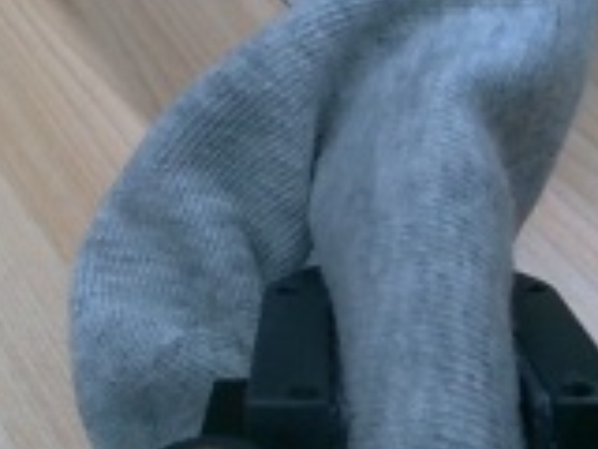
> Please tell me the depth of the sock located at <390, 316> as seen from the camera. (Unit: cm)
Close to 8.0 cm.
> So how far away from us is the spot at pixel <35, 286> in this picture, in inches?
I'd say 7.2 in.
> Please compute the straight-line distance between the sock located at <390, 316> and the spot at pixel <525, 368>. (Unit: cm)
About 1.5 cm apart.
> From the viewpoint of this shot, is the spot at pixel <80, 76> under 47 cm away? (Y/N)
Y.
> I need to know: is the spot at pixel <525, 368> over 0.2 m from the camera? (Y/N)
N.
